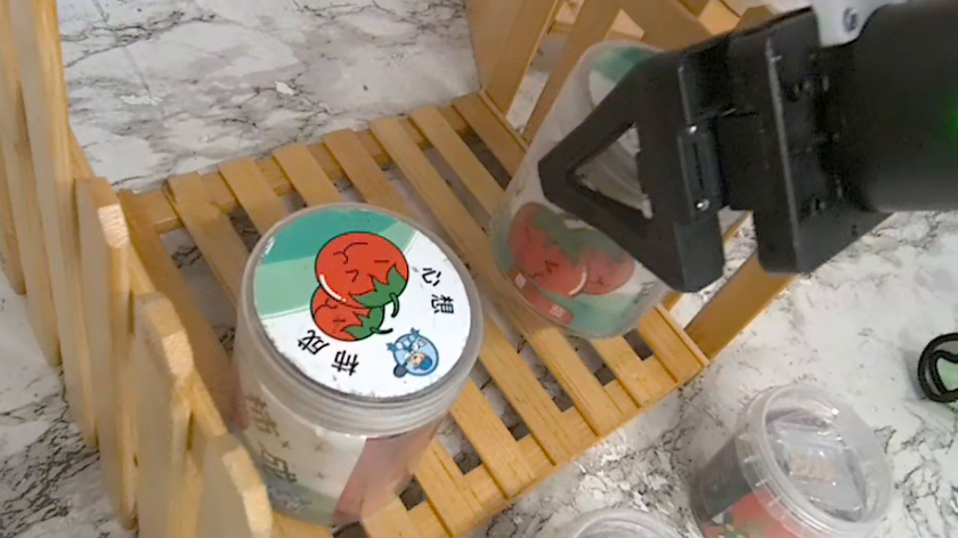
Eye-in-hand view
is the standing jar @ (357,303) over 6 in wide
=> Nope.
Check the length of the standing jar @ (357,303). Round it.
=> Approximately 4 in.
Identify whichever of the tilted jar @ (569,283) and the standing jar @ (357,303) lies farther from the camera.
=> The tilted jar.
